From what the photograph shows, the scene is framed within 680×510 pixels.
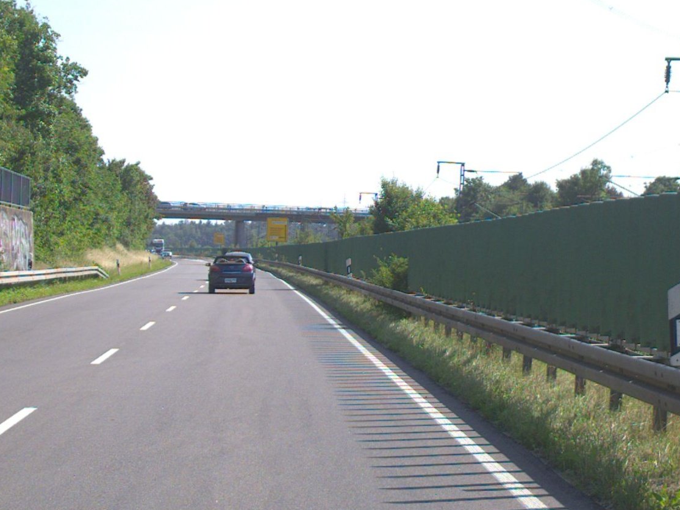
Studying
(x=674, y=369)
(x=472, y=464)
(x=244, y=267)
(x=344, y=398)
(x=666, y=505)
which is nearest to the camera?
(x=666, y=505)

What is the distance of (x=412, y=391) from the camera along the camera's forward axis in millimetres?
22745

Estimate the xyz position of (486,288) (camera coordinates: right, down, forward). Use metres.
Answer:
(2.14, 0.48, 30.43)

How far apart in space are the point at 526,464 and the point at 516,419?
358 cm

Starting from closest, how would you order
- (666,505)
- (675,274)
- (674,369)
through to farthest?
1. (666,505)
2. (674,369)
3. (675,274)

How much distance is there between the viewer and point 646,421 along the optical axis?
17253mm

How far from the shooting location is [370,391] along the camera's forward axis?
2261 centimetres

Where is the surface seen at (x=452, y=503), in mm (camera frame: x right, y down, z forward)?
(691, 1507, 12772)

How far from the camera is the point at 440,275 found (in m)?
38.9

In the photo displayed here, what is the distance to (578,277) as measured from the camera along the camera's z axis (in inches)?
834

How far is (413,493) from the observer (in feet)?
42.8

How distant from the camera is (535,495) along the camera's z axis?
43.5ft

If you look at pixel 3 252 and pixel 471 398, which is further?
pixel 3 252

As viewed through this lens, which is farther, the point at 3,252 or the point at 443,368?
the point at 3,252

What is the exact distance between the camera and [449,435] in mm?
17544

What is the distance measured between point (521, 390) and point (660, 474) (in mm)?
8004

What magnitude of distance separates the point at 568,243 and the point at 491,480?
812 cm

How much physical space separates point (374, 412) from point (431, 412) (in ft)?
1.81

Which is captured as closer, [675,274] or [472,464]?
[472,464]

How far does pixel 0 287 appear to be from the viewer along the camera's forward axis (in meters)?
52.7

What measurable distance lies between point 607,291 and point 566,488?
5.73 meters

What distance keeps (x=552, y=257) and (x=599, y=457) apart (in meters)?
8.50

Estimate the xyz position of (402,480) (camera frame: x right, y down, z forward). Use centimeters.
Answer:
(42, 150, 1406)
